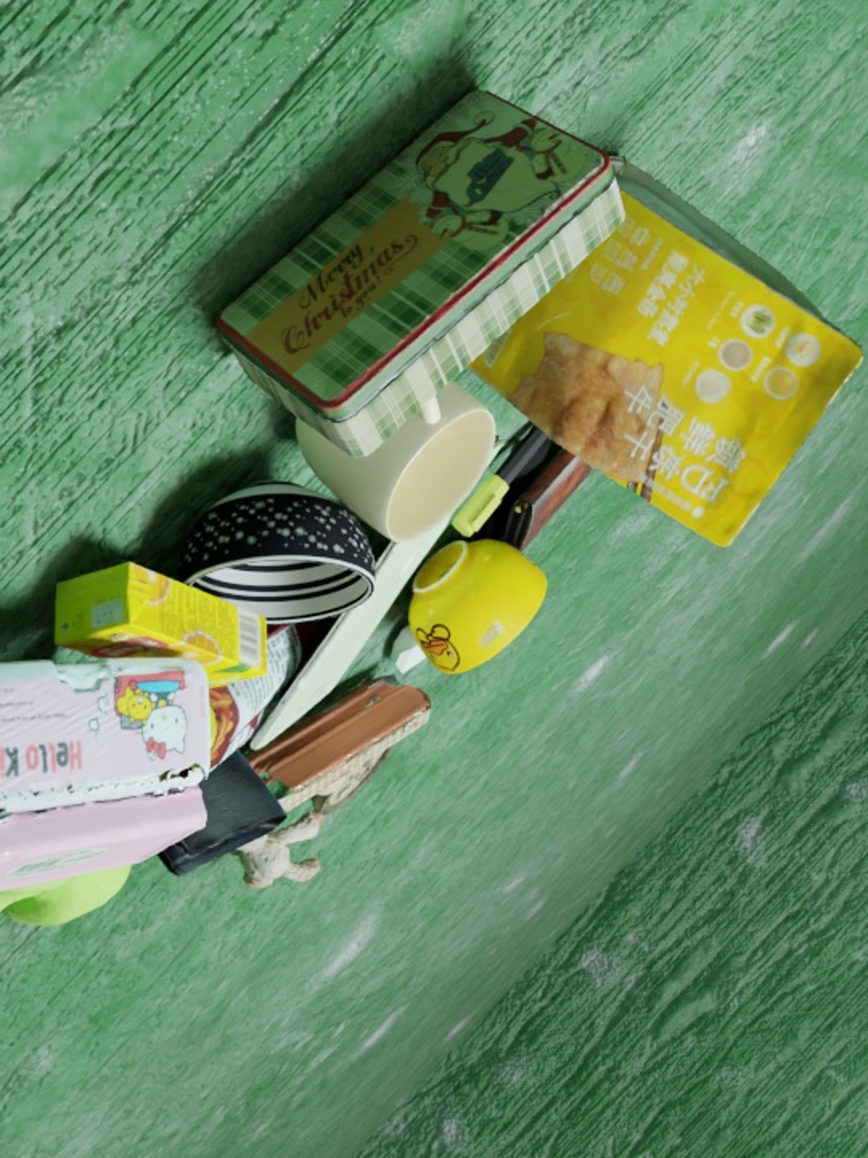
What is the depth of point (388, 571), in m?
1.09
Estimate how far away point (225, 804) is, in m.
1.07
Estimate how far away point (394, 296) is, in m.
0.75
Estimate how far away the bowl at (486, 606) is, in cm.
118.7
